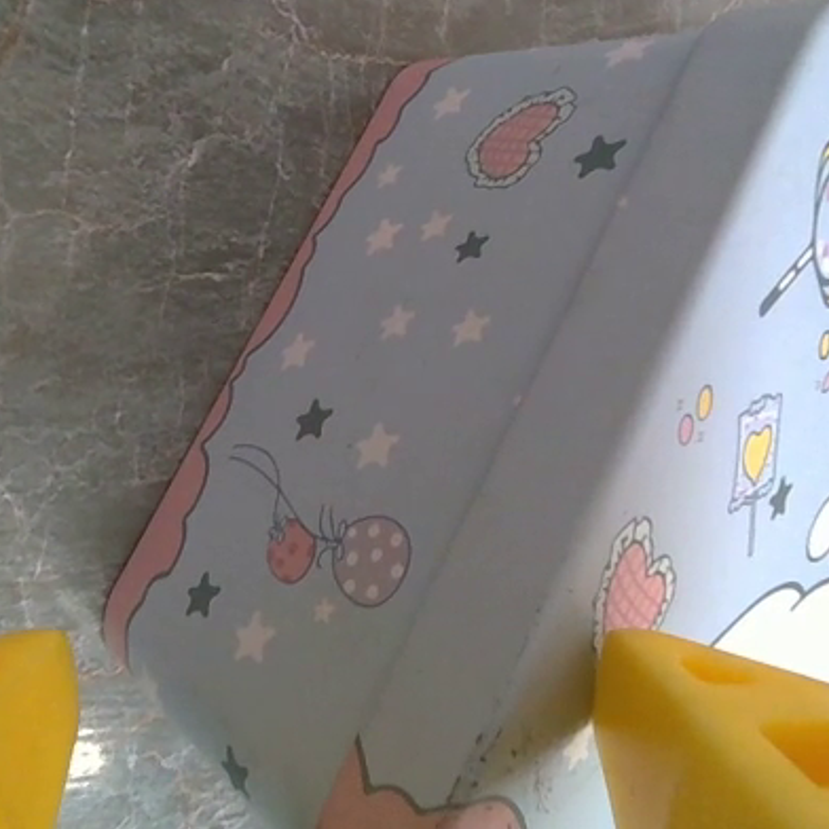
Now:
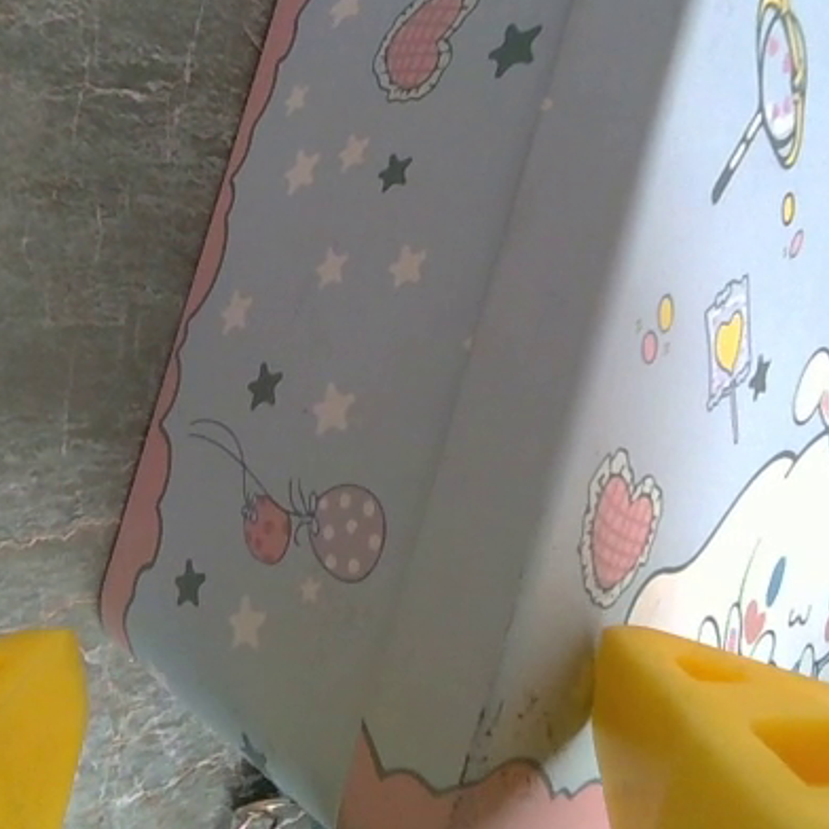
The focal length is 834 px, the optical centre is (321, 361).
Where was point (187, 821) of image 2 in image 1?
out of view
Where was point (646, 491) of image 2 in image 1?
moved
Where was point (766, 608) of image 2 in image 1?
hidden
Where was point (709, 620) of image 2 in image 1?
hidden
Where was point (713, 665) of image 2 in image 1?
on the gripper
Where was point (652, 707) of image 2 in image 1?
on the gripper
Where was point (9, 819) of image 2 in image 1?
on the gripper
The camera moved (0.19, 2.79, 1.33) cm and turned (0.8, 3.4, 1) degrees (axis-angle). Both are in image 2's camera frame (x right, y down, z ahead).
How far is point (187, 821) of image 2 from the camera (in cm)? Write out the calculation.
Match in image 1: out of view, so can't triangulate
Estimated depth: about 15.6 cm
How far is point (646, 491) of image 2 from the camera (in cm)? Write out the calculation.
Match in image 1: it moved, so can't triangulate
Estimated depth: about 9.3 cm
